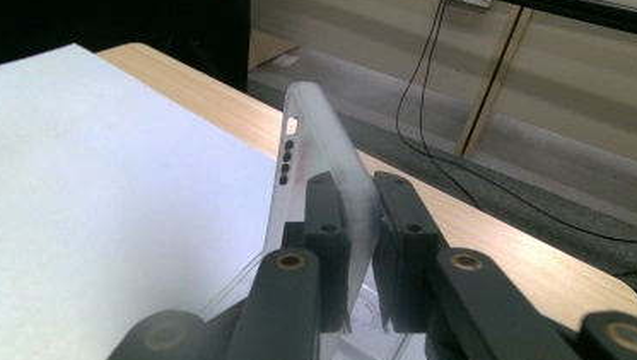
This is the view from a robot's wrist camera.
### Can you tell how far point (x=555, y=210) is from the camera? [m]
About 1.40 m from the camera.

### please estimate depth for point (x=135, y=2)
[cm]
Its depth is about 118 cm.

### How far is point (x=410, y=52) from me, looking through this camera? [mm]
Close to 1391 mm.

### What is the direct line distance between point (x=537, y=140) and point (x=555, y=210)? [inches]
That's roughly 12 in.

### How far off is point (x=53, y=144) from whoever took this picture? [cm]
Roughly 41 cm.

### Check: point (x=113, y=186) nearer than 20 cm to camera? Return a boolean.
False

